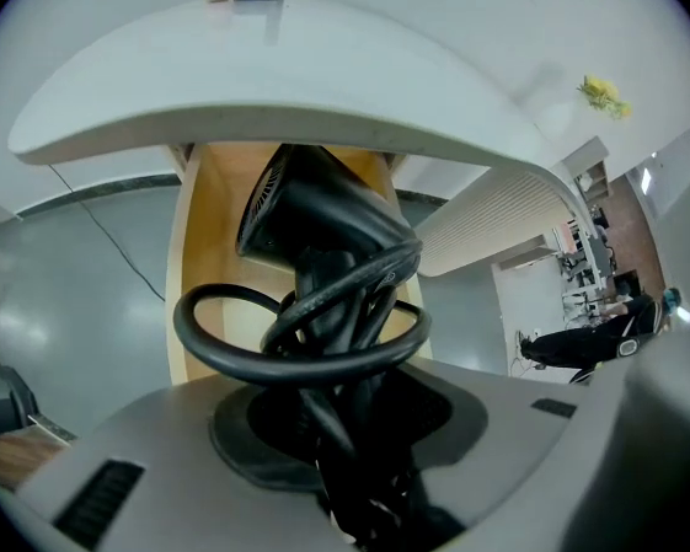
The camera depth at the point at x=461, y=260 is 28 inches.
The camera depth at the point at x=493, y=366 is 35 inches.
The camera depth at the hair dryer at x=325, y=225 is 4 inches.
The camera depth at the point at x=372, y=267 is 3 inches.
The camera depth at the point at x=410, y=348 is 3 inches.
